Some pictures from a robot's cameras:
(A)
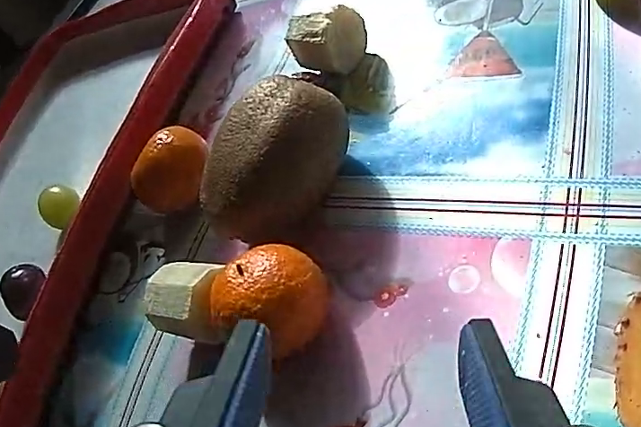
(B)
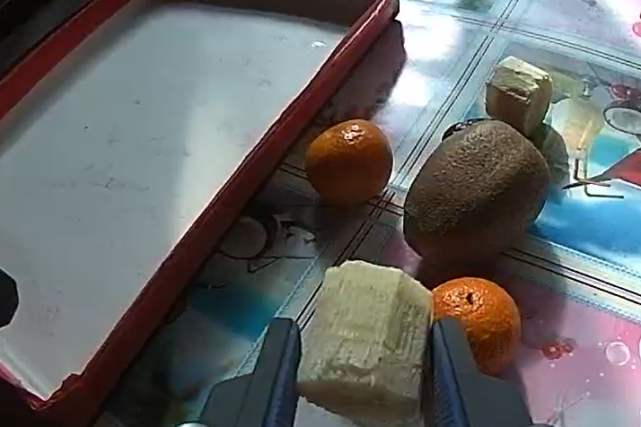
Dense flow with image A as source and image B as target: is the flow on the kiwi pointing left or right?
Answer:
right
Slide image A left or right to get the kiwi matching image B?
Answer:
right
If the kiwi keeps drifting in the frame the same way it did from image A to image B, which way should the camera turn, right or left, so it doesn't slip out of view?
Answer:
right
